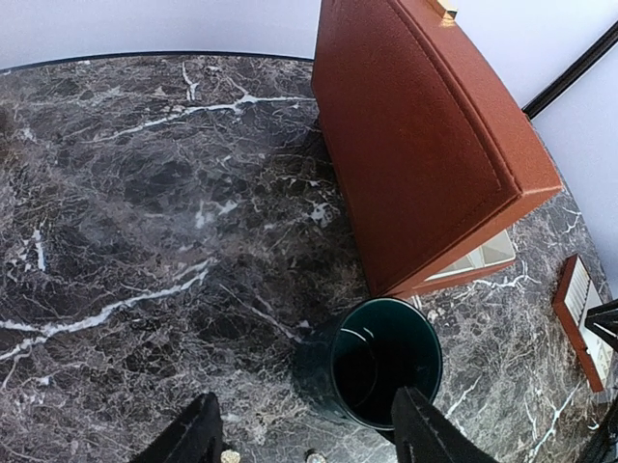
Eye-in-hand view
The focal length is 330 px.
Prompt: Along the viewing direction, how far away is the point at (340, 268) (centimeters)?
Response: about 31.0 centimeters

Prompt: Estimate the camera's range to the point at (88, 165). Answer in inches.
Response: about 10.4 inches

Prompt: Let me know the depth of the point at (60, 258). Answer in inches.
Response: about 8.8 inches

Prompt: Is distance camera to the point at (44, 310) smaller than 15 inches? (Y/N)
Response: Y

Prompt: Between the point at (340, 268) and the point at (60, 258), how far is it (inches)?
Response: about 9.9 inches

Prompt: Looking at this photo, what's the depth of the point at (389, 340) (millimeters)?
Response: about 254 millimeters

